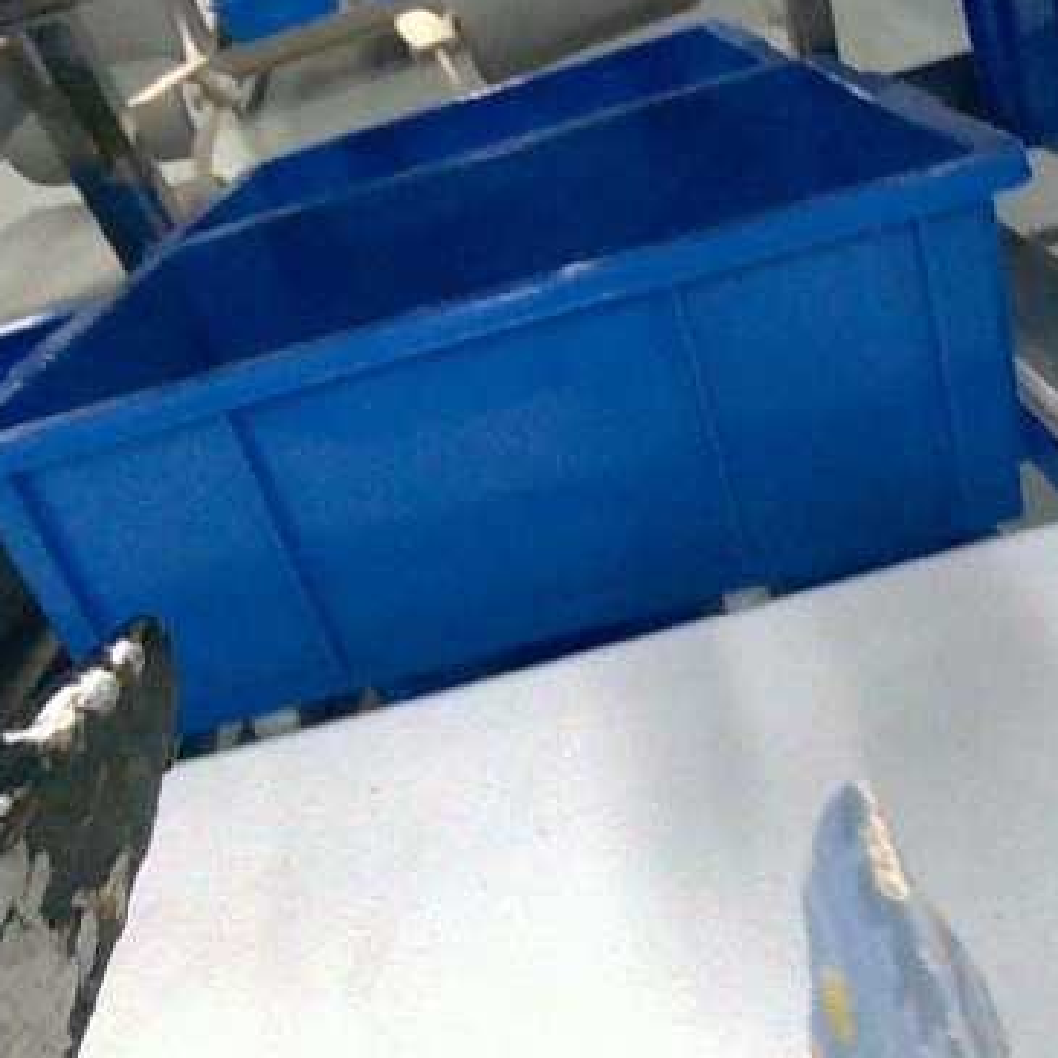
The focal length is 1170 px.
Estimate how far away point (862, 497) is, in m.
0.502
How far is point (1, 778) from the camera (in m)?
0.076
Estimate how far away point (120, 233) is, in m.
1.125
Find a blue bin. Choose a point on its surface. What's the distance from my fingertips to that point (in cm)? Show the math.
Where the fingertips would meet: at (668, 648), depth ≈ 10.0 cm
Blue bin: at (644, 360), depth ≈ 46.9 cm
Forward = object depth − fingertip depth = 46.9 − 10.0 = 36.9 cm
Right of the fingertips ≈ 2.3 cm
Down from the fingertips ≈ -3.3 cm
Distance = √(forward² + right² + down²) = √(36.9² + 2.3² + (-3.3)²) = 37.1 cm
